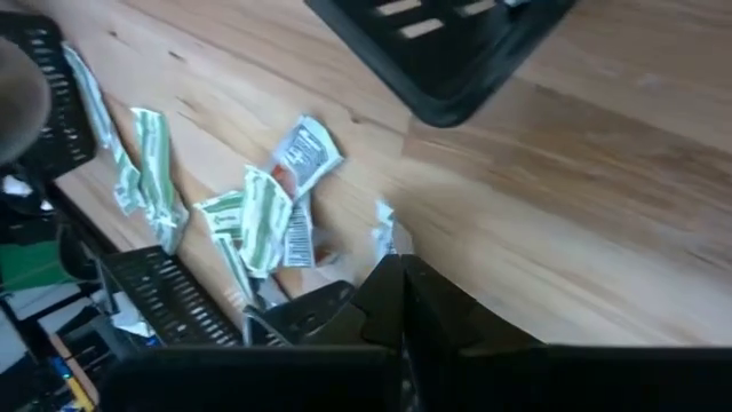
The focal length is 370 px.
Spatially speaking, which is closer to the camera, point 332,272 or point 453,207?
point 453,207

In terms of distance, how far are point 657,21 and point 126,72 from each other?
11.62 inches

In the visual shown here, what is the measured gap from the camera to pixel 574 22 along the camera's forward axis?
0.302 feet

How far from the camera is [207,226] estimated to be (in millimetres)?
277

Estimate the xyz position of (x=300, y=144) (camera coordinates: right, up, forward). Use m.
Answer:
(-0.031, 0.030, 0.171)

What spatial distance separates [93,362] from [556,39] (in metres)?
3.791

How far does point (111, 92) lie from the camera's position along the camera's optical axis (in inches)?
11.25

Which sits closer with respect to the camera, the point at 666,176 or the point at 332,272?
the point at 666,176

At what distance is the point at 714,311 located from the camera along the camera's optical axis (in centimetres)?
9.9

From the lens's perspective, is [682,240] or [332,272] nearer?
[682,240]

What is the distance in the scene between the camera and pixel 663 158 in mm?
92

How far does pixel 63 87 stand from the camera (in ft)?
1.038

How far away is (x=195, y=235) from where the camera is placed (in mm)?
298

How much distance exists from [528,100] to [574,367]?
0.292 feet

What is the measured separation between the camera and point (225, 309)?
1.060ft

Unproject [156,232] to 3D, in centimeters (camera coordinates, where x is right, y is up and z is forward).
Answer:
(-19.6, -2.1, 33.9)

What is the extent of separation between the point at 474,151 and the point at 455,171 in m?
0.010
